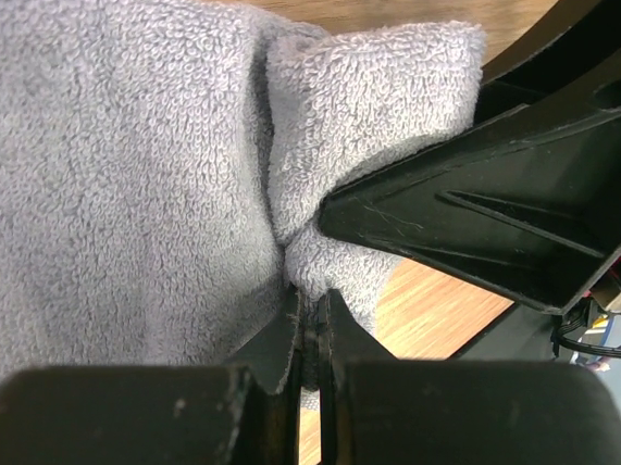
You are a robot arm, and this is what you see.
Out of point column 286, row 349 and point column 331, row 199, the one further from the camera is point column 331, row 199.
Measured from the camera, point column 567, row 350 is 358 millimetres away.
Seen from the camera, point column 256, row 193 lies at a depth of 137 millimetres.
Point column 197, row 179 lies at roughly 121 millimetres from the camera.
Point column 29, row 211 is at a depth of 105 millimetres.
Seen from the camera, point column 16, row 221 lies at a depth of 104 millimetres.
